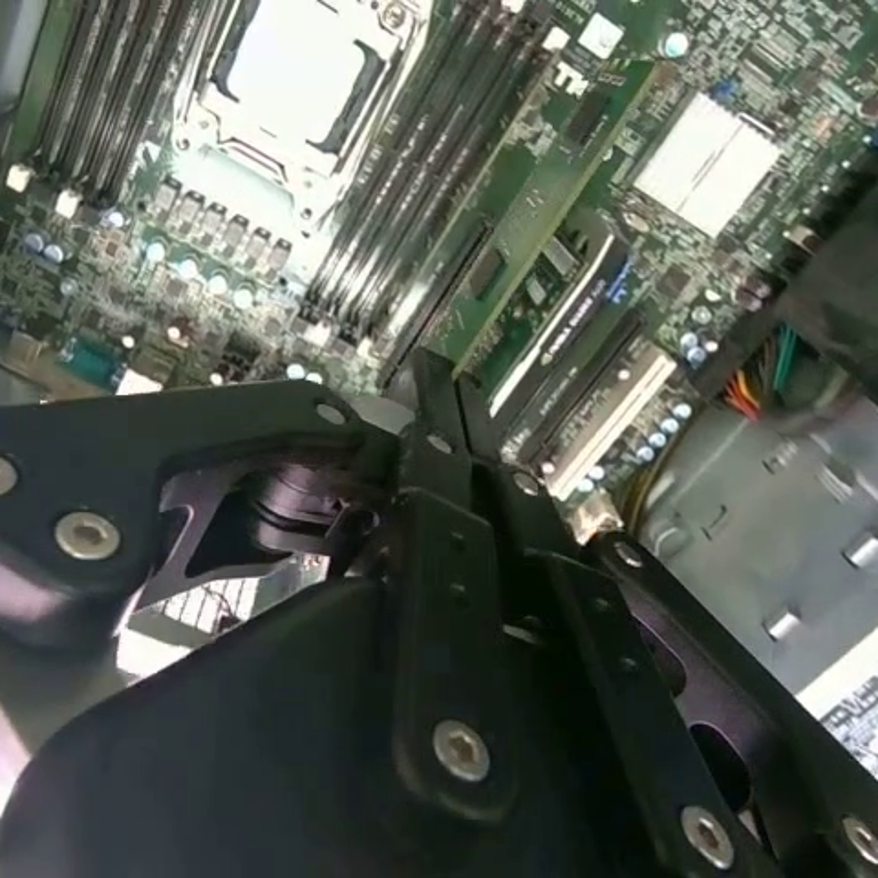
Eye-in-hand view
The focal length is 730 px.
<question>Estimate how far from the lens the square silver processor at (714,160) is.</question>
<answer>About 286 millimetres</answer>
<question>Before I pick it up, is the square silver processor at (714,160) wider than 24 millimetres? Return a boolean.</question>
<answer>True</answer>
